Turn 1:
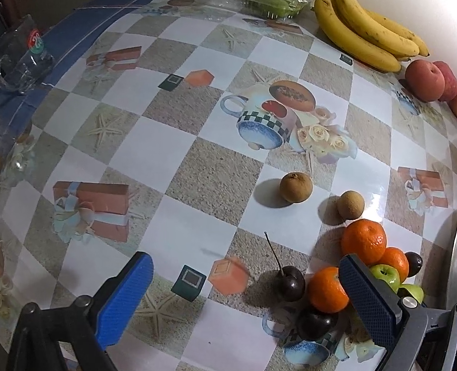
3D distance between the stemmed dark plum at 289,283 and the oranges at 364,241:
2.6 inches
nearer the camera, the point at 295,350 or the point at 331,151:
The point at 295,350
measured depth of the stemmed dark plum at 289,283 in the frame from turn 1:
5.6 inches
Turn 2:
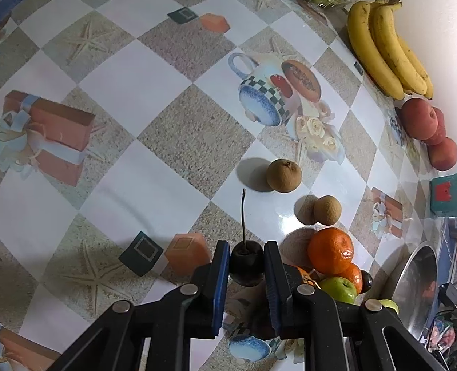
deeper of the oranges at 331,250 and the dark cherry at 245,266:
The oranges
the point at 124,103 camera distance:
5.4 inches
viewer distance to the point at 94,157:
5.0 inches
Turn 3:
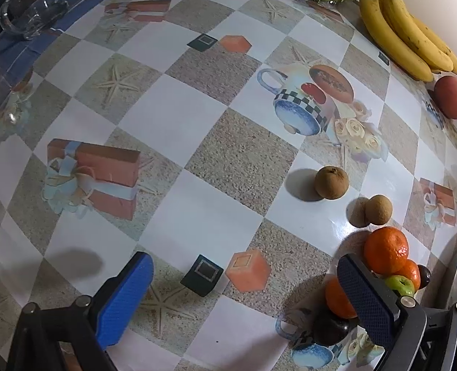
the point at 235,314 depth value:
5.4 inches
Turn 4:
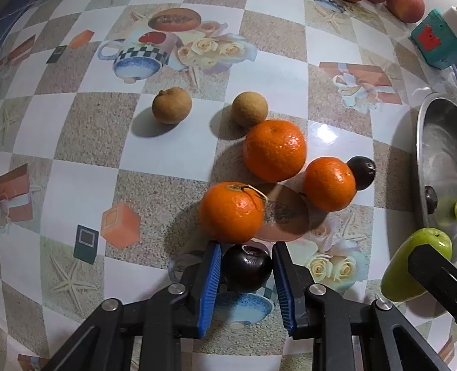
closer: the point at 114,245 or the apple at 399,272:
The apple at 399,272
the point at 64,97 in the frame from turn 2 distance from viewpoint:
4.7 inches
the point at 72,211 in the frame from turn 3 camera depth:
5.5 inches
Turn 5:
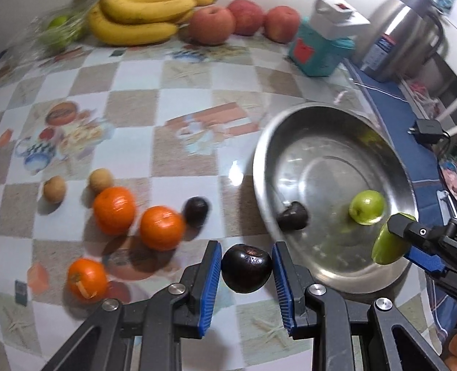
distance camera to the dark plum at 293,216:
7.8 inches
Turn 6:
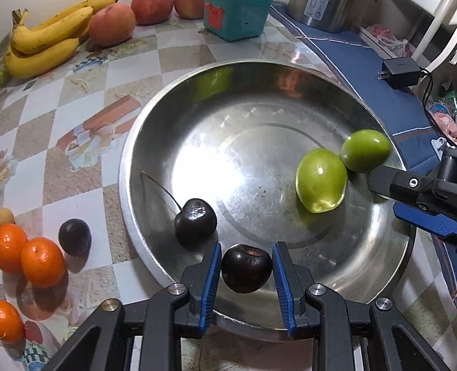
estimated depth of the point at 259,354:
4.6 inches
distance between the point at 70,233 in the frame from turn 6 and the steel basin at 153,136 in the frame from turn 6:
3.6 inches
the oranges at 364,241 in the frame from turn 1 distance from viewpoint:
5.6 inches
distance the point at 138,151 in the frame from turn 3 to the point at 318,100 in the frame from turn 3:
6.3 inches
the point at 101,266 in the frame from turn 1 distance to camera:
6.3 inches
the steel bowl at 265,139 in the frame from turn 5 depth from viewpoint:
8.3 inches
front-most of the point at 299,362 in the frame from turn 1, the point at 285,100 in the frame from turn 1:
The point at 299,362 in the frame from turn 1
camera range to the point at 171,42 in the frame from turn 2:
6.1 inches
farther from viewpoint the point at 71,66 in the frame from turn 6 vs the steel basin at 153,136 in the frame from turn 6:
The point at 71,66 in the frame from turn 6
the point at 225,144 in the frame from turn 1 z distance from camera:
7.9 inches
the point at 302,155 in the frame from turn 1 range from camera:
7.9 inches
